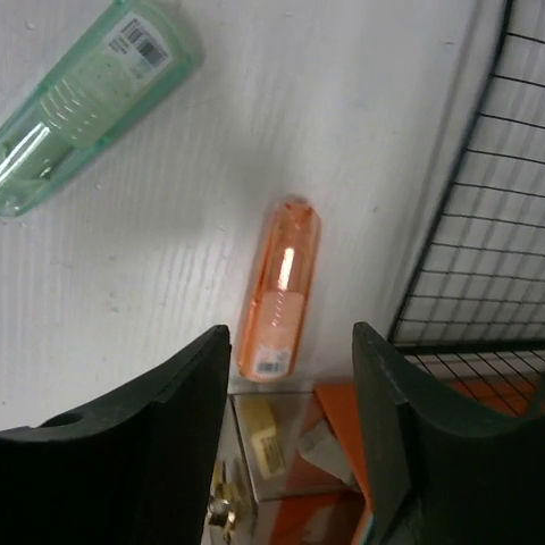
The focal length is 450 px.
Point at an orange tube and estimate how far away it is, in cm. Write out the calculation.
Position in the image: (278, 290)
Opposite edges: (259, 381), (298, 197)
Size in the image = √((298 − 259)² + (381 − 197)²) = 188 px
Real size ≈ 8.5 cm
Distance = focal length × real size ÷ size in the image = 450 × 8.5 ÷ 188 = 20.3 cm
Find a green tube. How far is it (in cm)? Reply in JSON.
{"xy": [75, 110], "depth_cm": 13.6}
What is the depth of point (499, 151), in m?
0.201
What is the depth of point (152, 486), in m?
0.075
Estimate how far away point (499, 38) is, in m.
0.177
